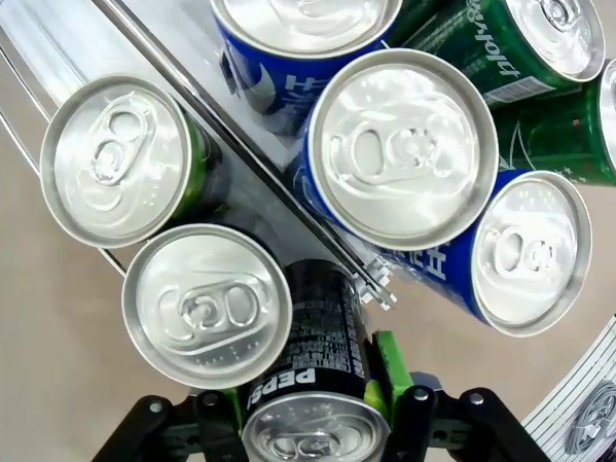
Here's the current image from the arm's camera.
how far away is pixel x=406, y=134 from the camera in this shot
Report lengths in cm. 8.8
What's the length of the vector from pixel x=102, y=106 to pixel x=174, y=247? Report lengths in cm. 4.9
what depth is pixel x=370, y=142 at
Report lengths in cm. 8.8
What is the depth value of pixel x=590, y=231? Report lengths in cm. 9.8
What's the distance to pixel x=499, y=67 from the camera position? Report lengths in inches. 4.2
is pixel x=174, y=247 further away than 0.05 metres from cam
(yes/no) Yes.
